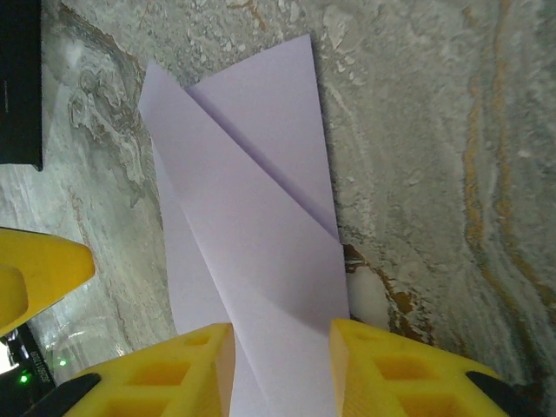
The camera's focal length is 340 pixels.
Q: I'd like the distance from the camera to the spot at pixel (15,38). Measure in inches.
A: Approximately 9.0 in.
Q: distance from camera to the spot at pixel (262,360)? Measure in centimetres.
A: Around 12.0 cm.
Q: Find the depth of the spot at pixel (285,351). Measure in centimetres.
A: It's roughly 11.2 cm from the lens.
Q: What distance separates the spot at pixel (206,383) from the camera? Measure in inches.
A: That's 2.5 in.
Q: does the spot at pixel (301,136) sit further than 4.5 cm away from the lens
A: yes
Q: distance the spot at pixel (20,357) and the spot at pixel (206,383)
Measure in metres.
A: Just about 0.425 m.
